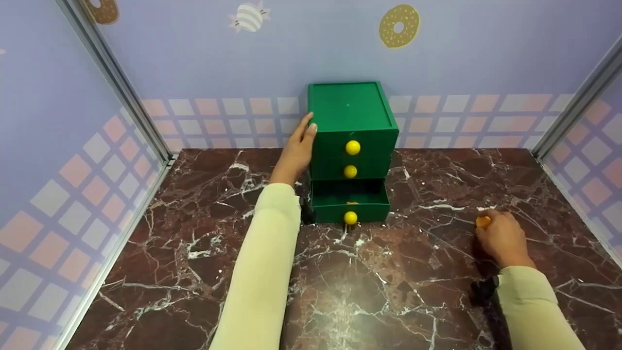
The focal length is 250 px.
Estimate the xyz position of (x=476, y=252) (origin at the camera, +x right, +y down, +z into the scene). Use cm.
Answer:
(36.6, 16.2, 57.2)

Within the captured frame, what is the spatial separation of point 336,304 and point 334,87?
1.625 feet

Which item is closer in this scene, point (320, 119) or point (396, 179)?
point (320, 119)

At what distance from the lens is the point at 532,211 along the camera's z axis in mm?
639

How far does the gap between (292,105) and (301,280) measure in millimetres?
465

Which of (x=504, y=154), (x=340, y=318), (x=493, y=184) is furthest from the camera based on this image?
(x=504, y=154)

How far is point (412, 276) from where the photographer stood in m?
0.543

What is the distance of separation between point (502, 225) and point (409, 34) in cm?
46.0

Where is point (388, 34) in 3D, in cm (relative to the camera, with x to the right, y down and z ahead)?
(17.4, -33.6, 58.8)

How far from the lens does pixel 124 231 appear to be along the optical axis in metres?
0.696

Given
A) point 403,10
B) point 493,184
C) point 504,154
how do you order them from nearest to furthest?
point 403,10, point 493,184, point 504,154

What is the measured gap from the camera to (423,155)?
0.794m

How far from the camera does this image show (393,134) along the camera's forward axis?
536 mm

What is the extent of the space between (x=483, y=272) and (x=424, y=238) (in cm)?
13.1

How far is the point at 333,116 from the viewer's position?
1.879 feet

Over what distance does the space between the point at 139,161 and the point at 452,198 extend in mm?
896

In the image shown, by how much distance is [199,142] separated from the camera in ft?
2.720

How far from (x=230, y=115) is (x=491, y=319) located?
78.9 centimetres

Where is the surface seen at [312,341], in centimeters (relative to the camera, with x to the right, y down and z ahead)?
(-0.2, 29.5, 46.6)

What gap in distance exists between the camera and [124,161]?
27.73 inches

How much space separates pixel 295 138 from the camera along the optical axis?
518mm

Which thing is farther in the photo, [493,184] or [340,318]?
[493,184]

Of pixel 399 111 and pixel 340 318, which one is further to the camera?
pixel 399 111
